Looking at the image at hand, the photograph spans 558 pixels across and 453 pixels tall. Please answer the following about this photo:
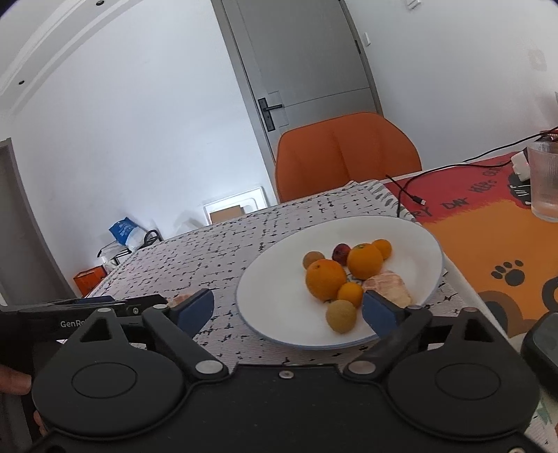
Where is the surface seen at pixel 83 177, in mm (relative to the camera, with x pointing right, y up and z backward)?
(-1792, 467, -1748)

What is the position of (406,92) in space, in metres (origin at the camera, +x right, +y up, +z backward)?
(0.630, 0.731, -1.137)

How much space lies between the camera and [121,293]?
1.361ft

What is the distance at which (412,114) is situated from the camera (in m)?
1.181

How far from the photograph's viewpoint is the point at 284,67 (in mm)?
1482

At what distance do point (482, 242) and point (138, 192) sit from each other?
214.3cm

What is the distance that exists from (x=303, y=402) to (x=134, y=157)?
6.990ft

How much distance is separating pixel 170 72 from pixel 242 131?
72.2 centimetres

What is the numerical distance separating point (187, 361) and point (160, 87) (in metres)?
2.009

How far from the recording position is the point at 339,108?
5.210 feet

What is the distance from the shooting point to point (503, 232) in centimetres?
25.1

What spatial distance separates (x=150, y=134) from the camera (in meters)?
1.650

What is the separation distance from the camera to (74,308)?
12.6cm

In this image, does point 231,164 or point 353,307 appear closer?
point 353,307

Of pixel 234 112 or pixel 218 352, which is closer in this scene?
pixel 218 352

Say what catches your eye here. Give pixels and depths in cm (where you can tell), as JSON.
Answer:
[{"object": "ribbed glass", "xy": [544, 181]}, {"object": "plate", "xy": [279, 289], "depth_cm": 28.4}, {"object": "black cable", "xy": [416, 198]}]

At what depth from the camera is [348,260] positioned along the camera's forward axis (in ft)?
0.862

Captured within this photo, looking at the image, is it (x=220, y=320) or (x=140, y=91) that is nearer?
(x=220, y=320)
